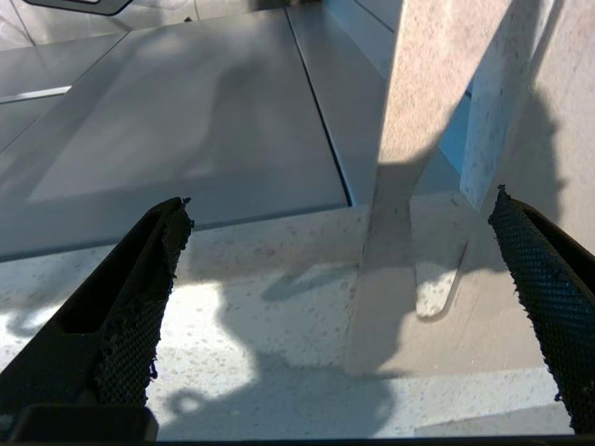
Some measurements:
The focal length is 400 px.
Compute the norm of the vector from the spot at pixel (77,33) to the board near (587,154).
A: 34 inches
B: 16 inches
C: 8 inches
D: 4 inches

A

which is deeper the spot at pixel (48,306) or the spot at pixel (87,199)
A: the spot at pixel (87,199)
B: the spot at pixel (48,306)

A

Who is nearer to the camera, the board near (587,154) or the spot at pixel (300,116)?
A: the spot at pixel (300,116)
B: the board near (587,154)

B

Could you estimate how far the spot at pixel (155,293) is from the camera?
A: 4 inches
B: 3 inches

A

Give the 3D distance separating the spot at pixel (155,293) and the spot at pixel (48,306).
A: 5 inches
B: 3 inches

A

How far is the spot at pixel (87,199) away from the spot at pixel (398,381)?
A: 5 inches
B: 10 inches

B

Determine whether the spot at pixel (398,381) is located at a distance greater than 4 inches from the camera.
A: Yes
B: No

A

